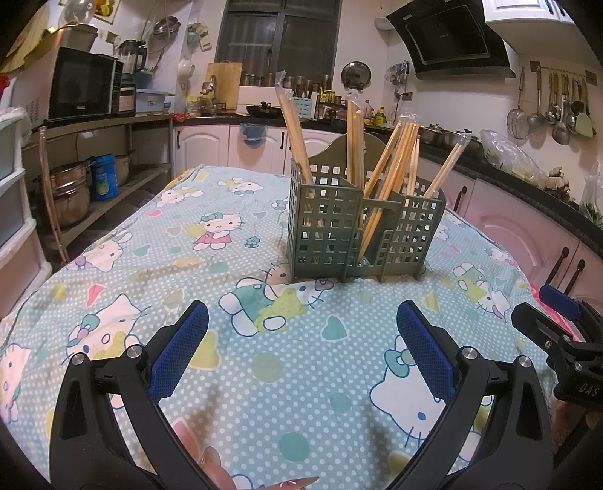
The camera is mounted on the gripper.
Q1. How far away does pixel 159,93 sit from the point where this was shot? Give it in m. Tell me briefly.
A1. 1.036 m, roughly.

Q2. Say which is nearer to the lens: pixel 231,207 or pixel 421,399. Tell me briefly.
A2. pixel 421,399

Q3. Camera-to-pixel 142,221 range? Give it in m. Tell me briefly.
A3. Maybe 0.319 m.

Q4. Is it pixel 319,248 or pixel 401,392 that's closer to the camera? Answer in a sentence.
A4. Pixel 401,392 is in front.

Q5. How much is the distance from pixel 421,399 to pixel 159,93? Give it in m. Tell me briefly.
A5. About 1.697 m.

Q6. Tell me the distance from the camera to pixel 175,288. Give it in m. Answer in a sentence.
A6. The camera is 0.206 m from pixel 175,288.

